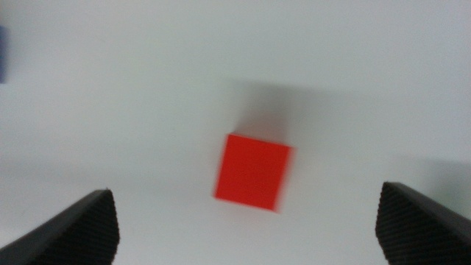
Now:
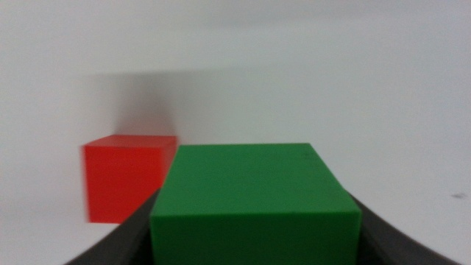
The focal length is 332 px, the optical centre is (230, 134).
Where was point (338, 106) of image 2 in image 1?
[422, 143]
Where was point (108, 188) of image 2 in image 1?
[239, 174]
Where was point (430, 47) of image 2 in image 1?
out of view
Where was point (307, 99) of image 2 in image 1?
[395, 133]
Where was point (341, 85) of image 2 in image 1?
[426, 126]
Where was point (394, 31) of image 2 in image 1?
out of view
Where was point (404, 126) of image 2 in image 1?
out of view
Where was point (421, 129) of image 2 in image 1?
out of view
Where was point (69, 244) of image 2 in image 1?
[164, 223]
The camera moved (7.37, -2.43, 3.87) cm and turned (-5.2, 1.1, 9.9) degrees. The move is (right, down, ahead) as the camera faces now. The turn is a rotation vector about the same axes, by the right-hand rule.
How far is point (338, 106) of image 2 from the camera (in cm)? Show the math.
In image 1: (422, 143)
Lens distortion: small
With the camera's turn undone = (422, 143) rotated by (5.2, -1.1, -9.9) degrees = (411, 81)
Shift in x = 411 - 338 = 73 px
Pixels from centre = 411 - 230 = 181 px
Depth = (focal length * move right - pixels from centre * move ahead) / shift = (332 * 7.37 - 181 * 3.87) / 73 = (2446.84 - 700.47) / 73 = 1746.37 / 73 = 23.9 cm
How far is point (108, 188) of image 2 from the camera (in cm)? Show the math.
In image 1: (239, 174)
Lens distortion: small
With the camera's turn undone = (239, 174) rotated by (5.2, -1.1, -9.9) degrees = (237, 142)
Shift in x = 237 - 108 = 129 px
Pixels from centre = 237 - 230 = 7 px
Depth = (focal length * move right - pixels from centre * move ahead) / shift = (332 * 7.37 - 7 * 3.87) / 129 = (2446.84 - 27.09) / 129 = 2419.75 / 129 = 18.8 cm
